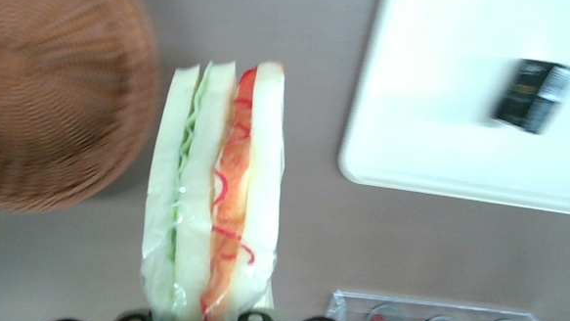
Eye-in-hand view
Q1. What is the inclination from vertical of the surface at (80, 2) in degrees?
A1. ~88°

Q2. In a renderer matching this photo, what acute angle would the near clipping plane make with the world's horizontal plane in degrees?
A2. ~23°

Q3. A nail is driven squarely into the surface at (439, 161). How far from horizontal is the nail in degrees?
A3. ~90°

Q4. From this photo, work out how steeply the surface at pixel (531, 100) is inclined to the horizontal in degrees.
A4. ~86°

